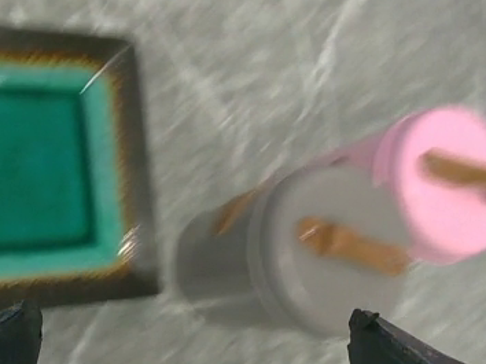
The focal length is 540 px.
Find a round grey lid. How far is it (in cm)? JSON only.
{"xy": [319, 289], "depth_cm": 30.4}
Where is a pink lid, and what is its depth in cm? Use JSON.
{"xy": [453, 220], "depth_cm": 35.7}
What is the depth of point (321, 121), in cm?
52.0
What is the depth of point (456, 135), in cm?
36.3
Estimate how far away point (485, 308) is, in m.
0.590
